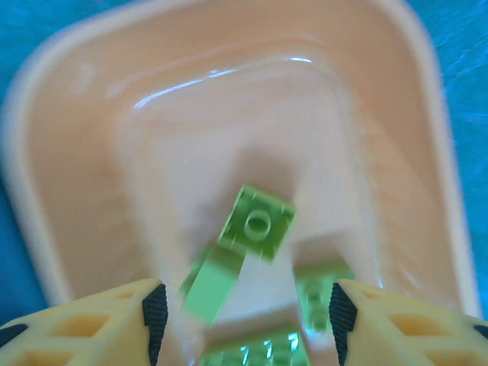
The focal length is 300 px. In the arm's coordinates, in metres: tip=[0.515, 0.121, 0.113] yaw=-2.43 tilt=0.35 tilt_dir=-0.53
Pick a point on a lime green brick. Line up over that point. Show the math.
Lime green brick: pixel (260, 220)
Going straight down, the gripper lands at: (262, 233)
Error right in the image ≈ -0.001 m
Error up in the image ≈ 0.008 m
Image right, in the arm's axes = (cos(yaw), sin(yaw)) = (cos(-2.43), sin(-2.43)) = (-0.757, -0.653)
Image up, in the arm's axes = (-sin(yaw), cos(yaw)) = (0.653, -0.757)
Move = error right · image right + error up · image up = -0.001 · (-0.757, -0.653) + 0.008 · (0.653, -0.757) = (0.006, -0.005) m
Goal = tip + move = (0.515, 0.121) + (0.006, -0.005) = (0.521, 0.116) m
Length of the move = √(0.006² + (-0.005)²) = 0.008 m
Lined up before moving (within 0.02 m)? 0.008 < 0.02, so yes
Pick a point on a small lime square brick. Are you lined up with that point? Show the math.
Small lime square brick: pixel (209, 284)
Going straight down, the gripper lands at: (262, 233)
Error right in the image ≈ -0.026 m
Error up in the image ≈ -0.024 m
Image right, in the arm's axes = (cos(yaw), sin(yaw)) = (cos(-2.43), sin(-2.43)) = (-0.757, -0.653)
Image up, in the arm's axes = (-sin(yaw), cos(yaw)) = (0.653, -0.757)
Move = error right · image right + error up · image up = -0.026 · (-0.757, -0.653) + (-0.024) · (0.653, -0.757) = (0.004, 0.035) m
Goal = tip + move = (0.515, 0.121) + (0.004, 0.035) = (0.519, 0.156) m
Length of the move = √(0.004² + 0.035²) = 0.035 m
Lined up (within 0.02 m)? 0.035 ≥ 0.02, so no
